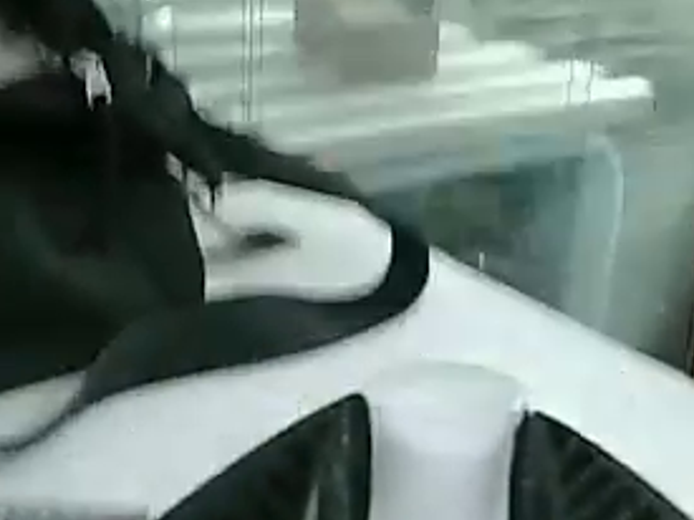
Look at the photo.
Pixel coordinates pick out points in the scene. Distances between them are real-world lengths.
Estimate the distance that separates pixel (104, 301) and pixel (61, 311).
20 mm
Estimate the distance that separates pixel (99, 79) and pixel (511, 319).
255 mm
Estimate the distance that separates pixel (145, 167) and pixel (13, 175).
59 mm
In this photo, does pixel (288, 304) lie less than 900 mm from the point the shot was taken from?
yep
camera distance: pixel (99, 79) less than pixel (511, 319)?
yep
Say the depth of pixel (145, 167).
523 mm
Estimate the distance between the camera and pixel (104, 301).
497 mm
What's the camera's distance to pixel (61, 311)?
483 mm
